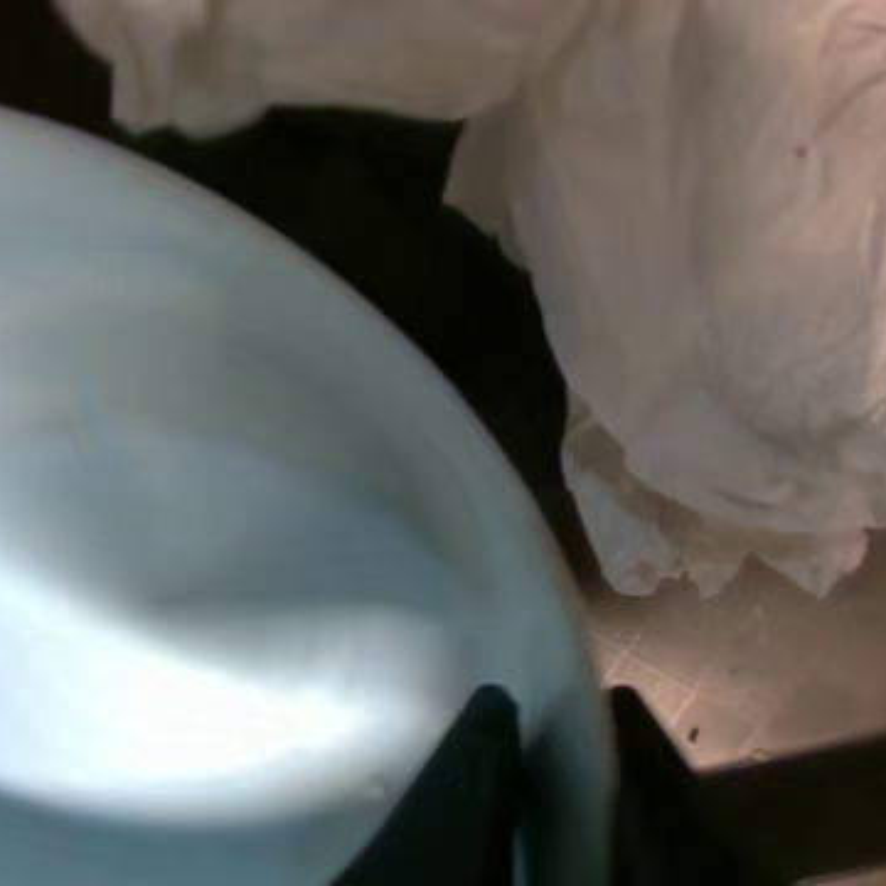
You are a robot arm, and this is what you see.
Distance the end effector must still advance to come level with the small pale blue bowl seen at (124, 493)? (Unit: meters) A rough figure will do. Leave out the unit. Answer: 0.02
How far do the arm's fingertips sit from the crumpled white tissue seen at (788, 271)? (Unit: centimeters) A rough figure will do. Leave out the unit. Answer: 6
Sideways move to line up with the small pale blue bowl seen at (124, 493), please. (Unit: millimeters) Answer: 55 to the left
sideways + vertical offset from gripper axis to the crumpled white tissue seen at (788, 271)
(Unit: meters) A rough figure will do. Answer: 0.03 to the right, 0.05 up
